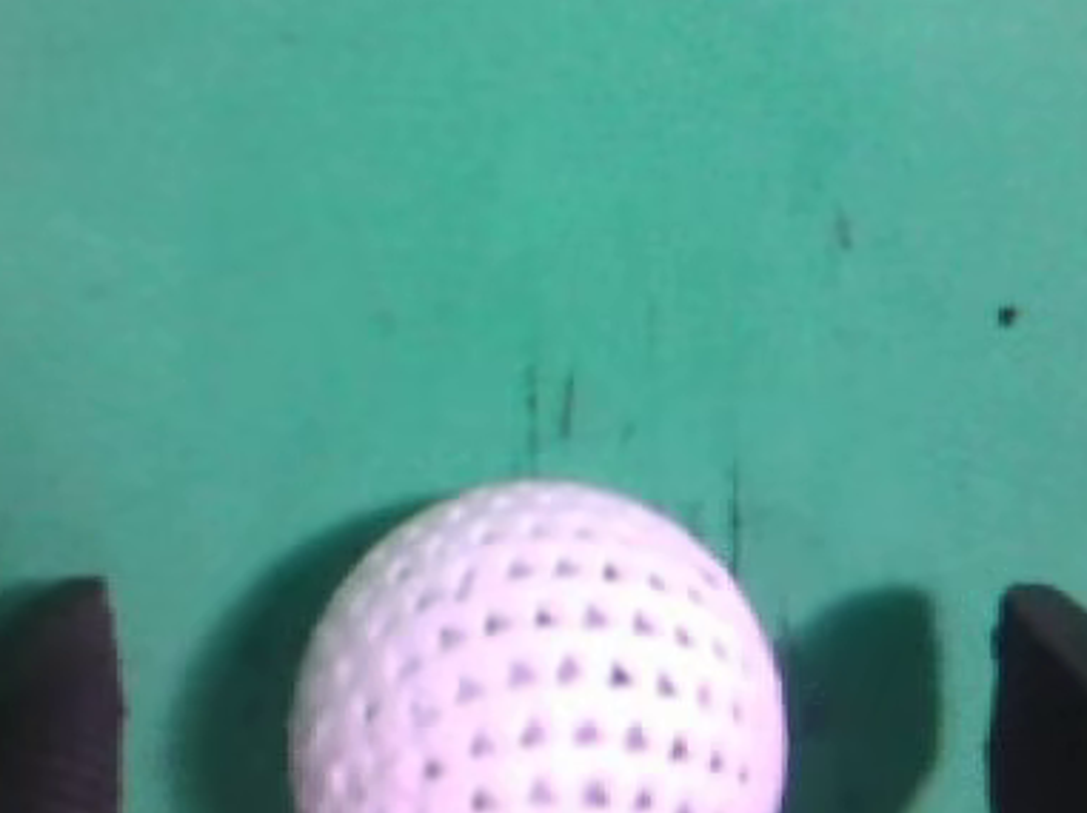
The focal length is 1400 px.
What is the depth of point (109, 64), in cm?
13.0
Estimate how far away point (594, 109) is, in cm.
13.1
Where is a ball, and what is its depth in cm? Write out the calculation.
Position in the image: (540, 708)
Edges: (292, 740), (783, 740)
Size in pixels = 783 − 292 = 491 px
Physical size ≈ 4.3 cm
Depth = focal length × physical size ÷ size in pixels = 1400 × 4.3 ÷ 491 = 12.3 cm
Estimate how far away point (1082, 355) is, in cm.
13.4
